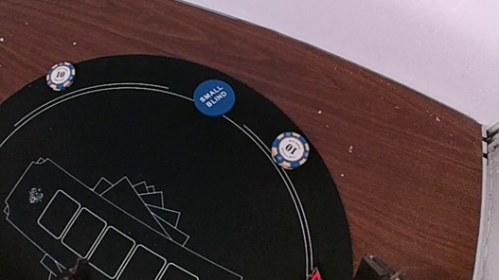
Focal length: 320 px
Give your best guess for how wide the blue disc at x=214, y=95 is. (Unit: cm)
4.7 cm
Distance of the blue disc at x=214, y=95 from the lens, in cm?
37.7 cm
